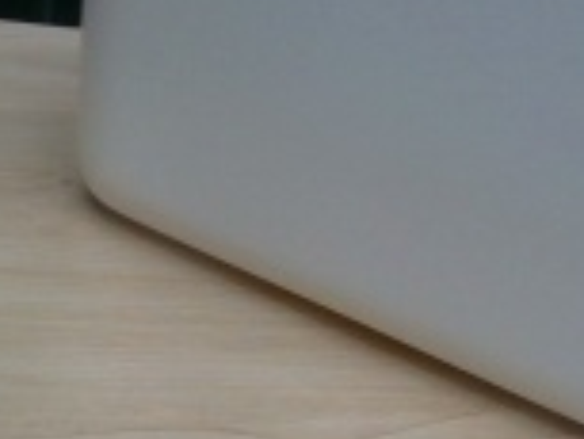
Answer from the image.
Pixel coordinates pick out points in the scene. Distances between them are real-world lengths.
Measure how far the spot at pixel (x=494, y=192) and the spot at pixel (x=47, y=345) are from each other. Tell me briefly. Roughly 5.3 inches.
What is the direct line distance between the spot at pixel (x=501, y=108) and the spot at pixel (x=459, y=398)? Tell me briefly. Looks like 3.6 inches.
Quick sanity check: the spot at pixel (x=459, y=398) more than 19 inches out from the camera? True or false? false
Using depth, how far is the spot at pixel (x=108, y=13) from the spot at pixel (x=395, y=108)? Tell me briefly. Around 3.9 inches, point to point.
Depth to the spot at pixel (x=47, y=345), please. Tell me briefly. Looks like 9.4 inches.
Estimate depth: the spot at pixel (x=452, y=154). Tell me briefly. I'd say 9.2 inches.
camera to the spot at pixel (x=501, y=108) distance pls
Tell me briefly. The depth is 8.8 inches.
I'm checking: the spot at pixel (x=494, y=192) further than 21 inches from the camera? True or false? false
